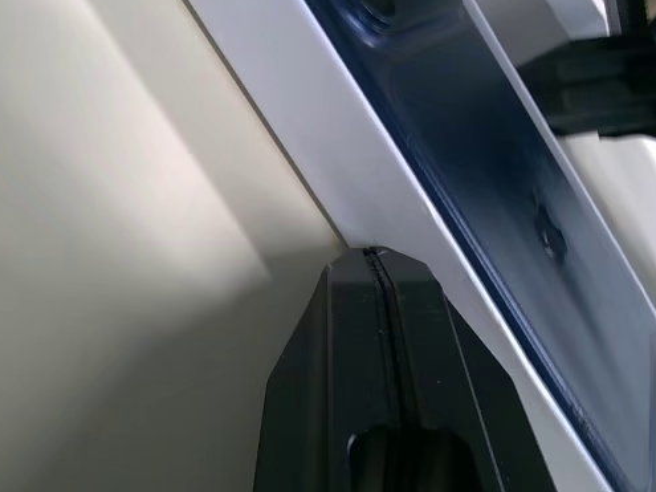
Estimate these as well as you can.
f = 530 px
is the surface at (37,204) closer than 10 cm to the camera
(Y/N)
Y
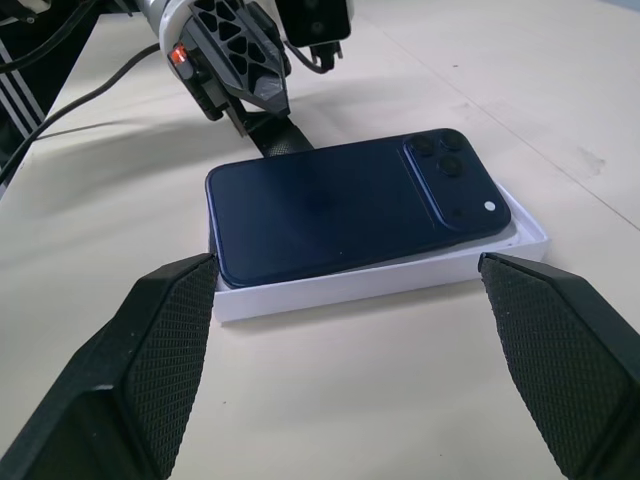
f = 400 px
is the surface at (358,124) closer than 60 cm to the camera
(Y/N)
Y
